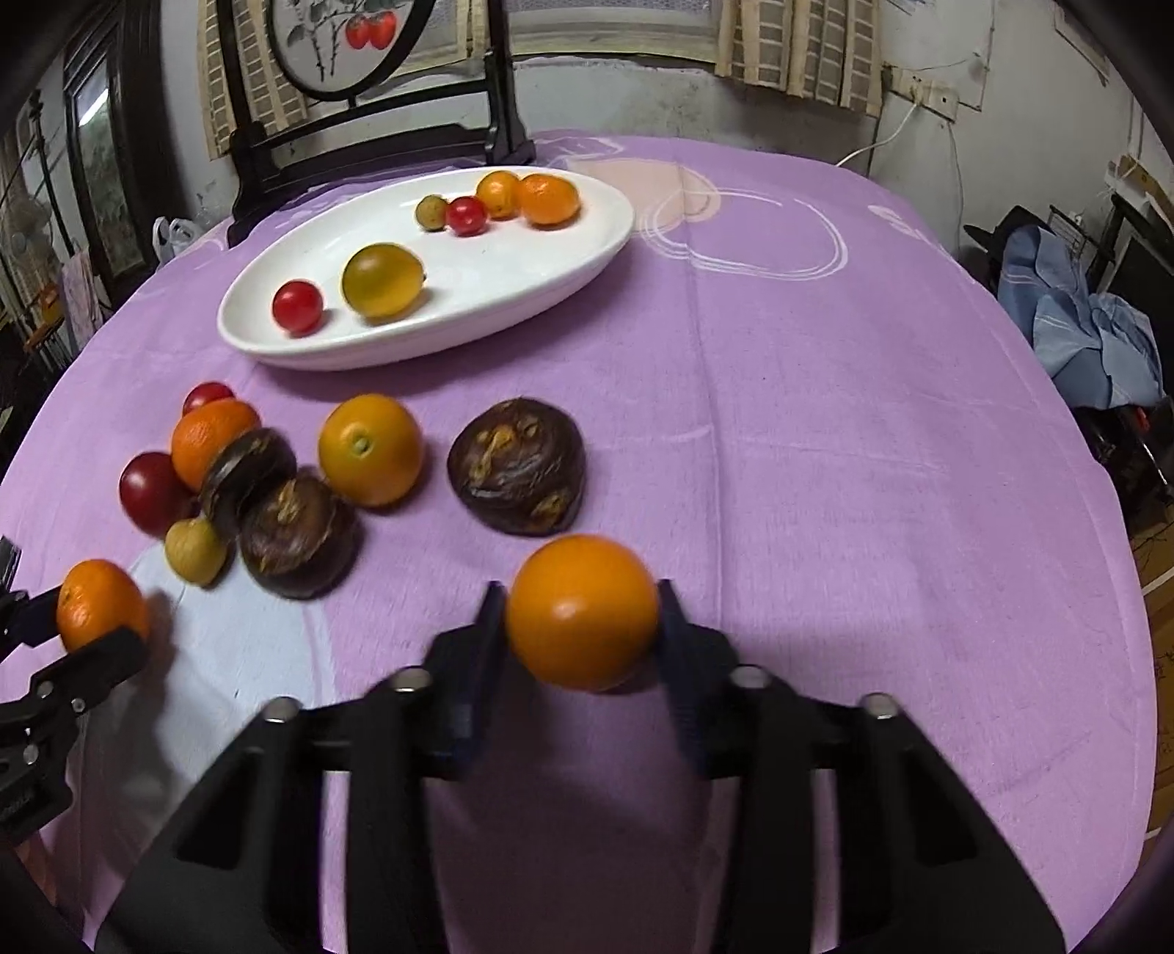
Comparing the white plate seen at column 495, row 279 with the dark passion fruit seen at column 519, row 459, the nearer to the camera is the dark passion fruit.
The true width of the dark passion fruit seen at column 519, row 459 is 4.3 cm.
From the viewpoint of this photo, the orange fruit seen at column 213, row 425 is 13.2 cm away.
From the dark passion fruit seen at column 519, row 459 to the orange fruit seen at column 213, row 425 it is 12.6 cm.
